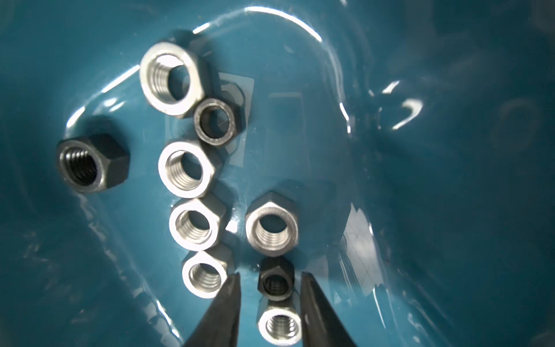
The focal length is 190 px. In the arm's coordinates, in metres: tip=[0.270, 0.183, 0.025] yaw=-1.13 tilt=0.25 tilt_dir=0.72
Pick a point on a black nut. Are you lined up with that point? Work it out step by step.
Black nut: pixel (276, 282)
Going straight down, the gripper lands at: (273, 283)
Gap right in the picture ≈ 0.001 m
Gap up in the picture ≈ -0.002 m
Picture right, in the arm's axes = (cos(yaw), sin(yaw)) = (cos(-1.13), sin(-1.13)) = (0.427, -0.904)
Picture up, in the arm's axes = (-sin(yaw), cos(yaw)) = (0.904, 0.427)
Move = gap right × picture right + gap up × picture up = 0.001 × (0.427, -0.904) + (-0.002) × (0.904, 0.427) = (-0.001, -0.002) m
Target = tip + move = (0.270, 0.183) + (-0.001, -0.002) = (0.269, 0.181) m
Distance to move = √((-0.001)² + (-0.002)²) = 0.002 m
Lined up (within 0.02 m)? 0.002 < 0.02, so yes
